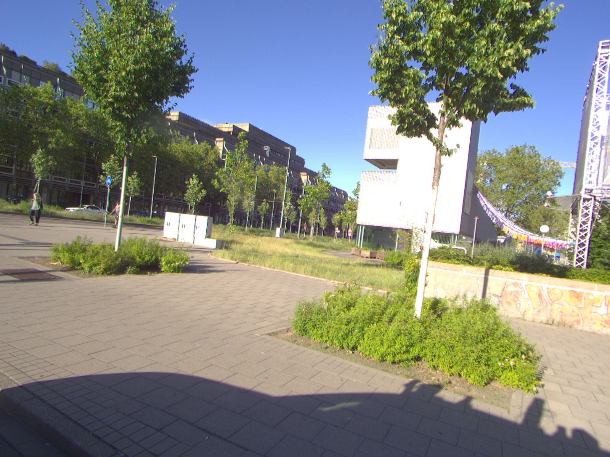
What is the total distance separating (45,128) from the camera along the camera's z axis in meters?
61.3

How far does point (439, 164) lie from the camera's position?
5200 mm

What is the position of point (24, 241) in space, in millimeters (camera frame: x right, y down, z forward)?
(-8972, 408, 12470)

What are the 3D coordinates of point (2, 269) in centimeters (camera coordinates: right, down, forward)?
(-569, 75, 733)

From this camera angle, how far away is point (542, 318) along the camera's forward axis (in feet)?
24.6

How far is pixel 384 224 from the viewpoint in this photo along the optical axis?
1351 inches

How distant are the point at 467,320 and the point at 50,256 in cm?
970

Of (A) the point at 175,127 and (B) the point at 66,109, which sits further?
(B) the point at 66,109

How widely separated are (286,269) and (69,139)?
178 feet

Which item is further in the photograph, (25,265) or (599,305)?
(25,265)

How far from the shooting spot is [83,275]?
760 cm

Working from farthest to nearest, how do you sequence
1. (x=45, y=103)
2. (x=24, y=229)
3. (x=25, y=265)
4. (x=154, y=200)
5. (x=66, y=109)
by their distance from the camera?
(x=154, y=200) > (x=66, y=109) > (x=45, y=103) > (x=24, y=229) > (x=25, y=265)

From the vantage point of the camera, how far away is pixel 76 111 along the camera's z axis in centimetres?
5334

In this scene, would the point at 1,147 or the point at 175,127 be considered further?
the point at 1,147

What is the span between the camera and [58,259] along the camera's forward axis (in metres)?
8.73

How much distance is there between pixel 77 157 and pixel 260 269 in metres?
58.5

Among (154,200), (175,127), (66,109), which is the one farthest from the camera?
(154,200)

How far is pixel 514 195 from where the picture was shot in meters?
62.8

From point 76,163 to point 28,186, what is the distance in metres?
13.5

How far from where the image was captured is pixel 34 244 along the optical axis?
38.7 ft

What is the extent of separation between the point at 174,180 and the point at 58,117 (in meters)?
19.8

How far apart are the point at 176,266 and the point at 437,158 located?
610 centimetres

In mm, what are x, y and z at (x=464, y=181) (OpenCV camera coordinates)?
(13294, -3752, 30852)
